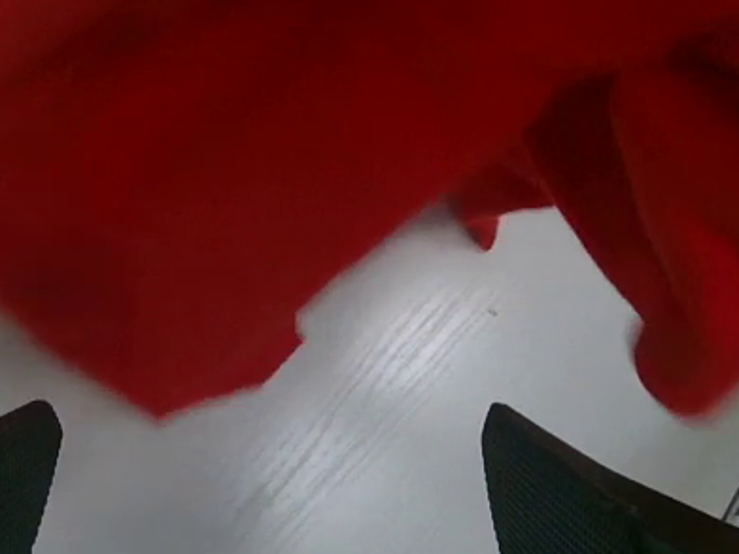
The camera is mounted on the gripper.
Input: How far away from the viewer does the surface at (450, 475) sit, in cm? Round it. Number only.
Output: 32
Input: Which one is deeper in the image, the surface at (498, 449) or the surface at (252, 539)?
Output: surface at (252, 539)
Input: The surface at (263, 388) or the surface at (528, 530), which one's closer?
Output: surface at (528, 530)
